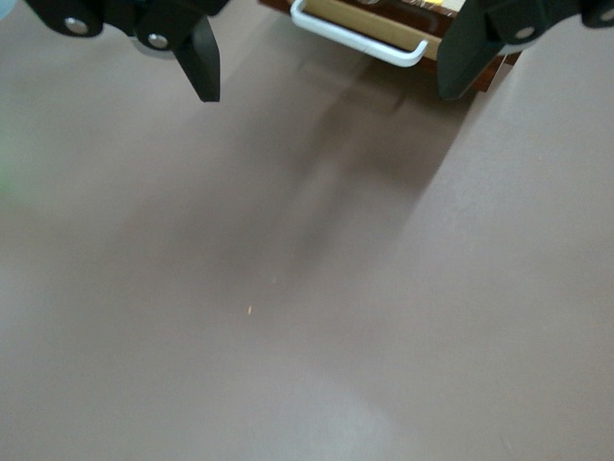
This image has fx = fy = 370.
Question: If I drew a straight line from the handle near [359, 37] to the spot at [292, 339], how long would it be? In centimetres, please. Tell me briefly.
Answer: roughly 34.4 centimetres

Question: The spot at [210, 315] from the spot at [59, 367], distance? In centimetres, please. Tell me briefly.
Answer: Looks like 17.8 centimetres.

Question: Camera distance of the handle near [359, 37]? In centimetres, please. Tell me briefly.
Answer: About 40.8 centimetres from the camera.

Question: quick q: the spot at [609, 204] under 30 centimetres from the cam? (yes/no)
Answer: no

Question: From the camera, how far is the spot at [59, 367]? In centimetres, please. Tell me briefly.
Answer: 41.8 centimetres or so.

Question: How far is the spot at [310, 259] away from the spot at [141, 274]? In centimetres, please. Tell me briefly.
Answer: Just about 21.0 centimetres.

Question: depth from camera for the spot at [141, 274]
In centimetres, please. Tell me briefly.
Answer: Around 45.9 centimetres.

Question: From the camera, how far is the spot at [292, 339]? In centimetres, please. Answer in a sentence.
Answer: It's roughly 41.7 centimetres from the lens.

